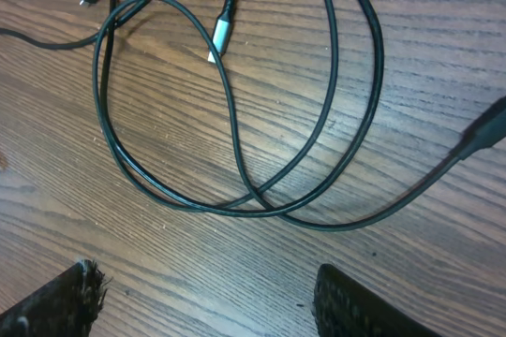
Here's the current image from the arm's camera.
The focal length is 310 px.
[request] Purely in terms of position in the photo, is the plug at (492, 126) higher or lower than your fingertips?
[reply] Higher.
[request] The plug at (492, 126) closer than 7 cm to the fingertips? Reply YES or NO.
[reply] NO.
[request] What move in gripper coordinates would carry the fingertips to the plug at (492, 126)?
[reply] 14.2 cm to the right, then 2.6 cm up, then 7.7 cm forward.
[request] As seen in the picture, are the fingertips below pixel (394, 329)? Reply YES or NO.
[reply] NO.
